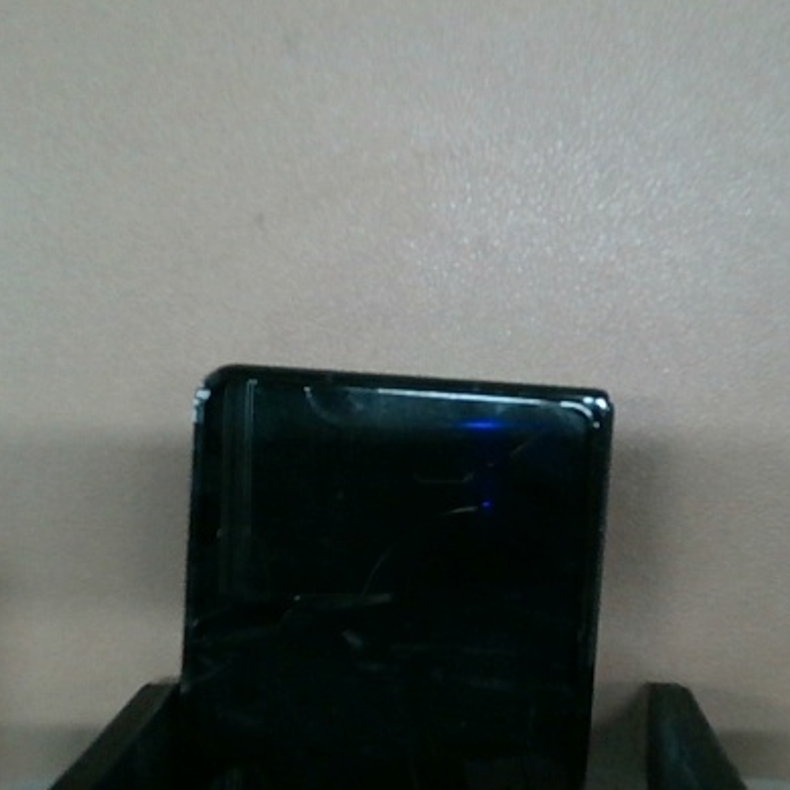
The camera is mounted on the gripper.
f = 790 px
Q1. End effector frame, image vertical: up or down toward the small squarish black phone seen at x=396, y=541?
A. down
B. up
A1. B

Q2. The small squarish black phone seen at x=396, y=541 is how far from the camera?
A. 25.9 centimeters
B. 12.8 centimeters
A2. B

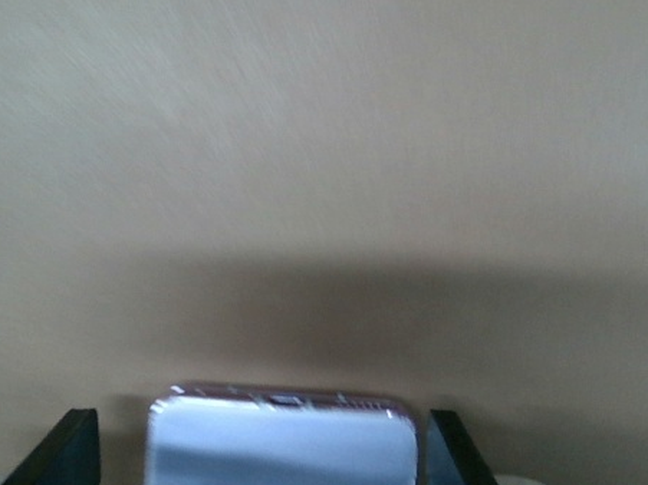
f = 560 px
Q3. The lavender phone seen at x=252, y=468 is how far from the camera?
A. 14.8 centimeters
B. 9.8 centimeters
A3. A

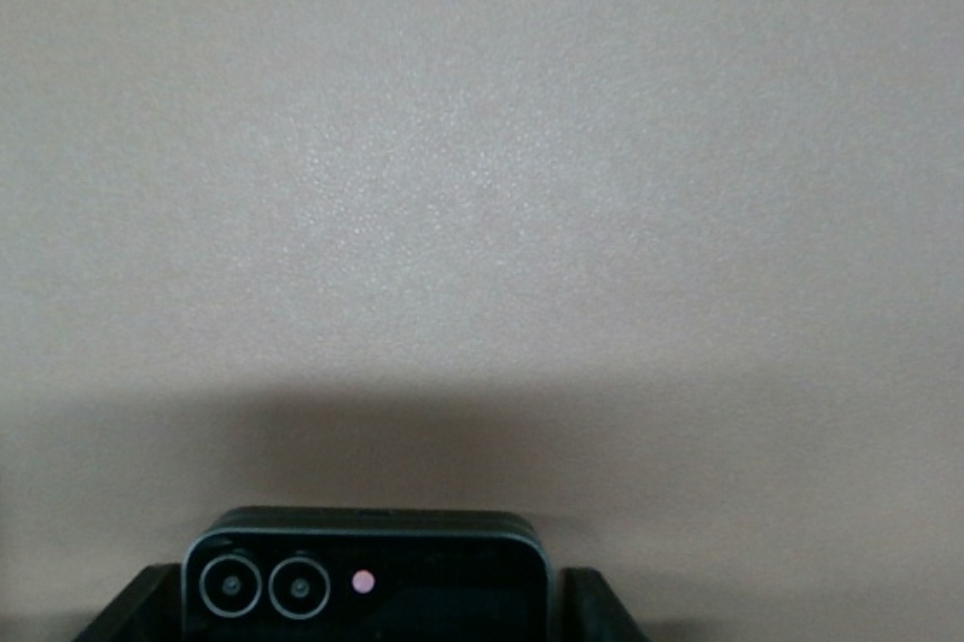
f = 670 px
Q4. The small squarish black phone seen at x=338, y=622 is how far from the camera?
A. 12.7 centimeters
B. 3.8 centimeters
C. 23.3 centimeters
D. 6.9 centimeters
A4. A

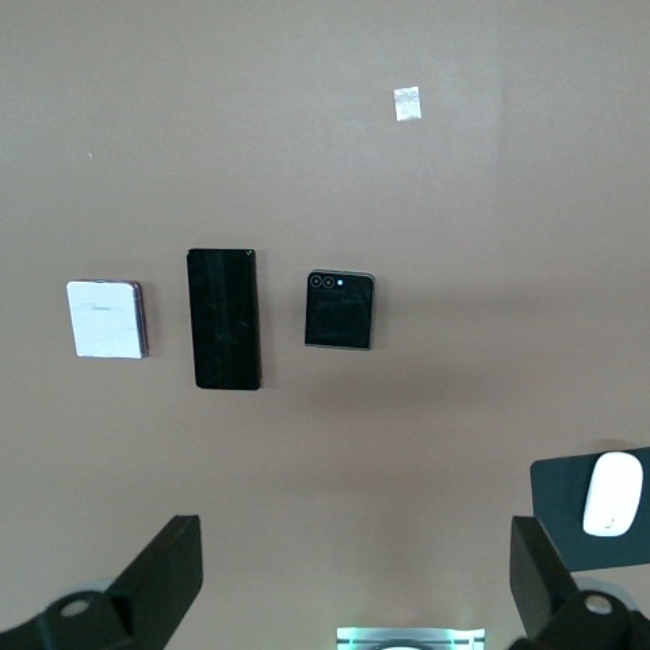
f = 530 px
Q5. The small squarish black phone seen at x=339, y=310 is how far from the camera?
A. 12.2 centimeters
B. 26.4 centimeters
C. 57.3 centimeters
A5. C

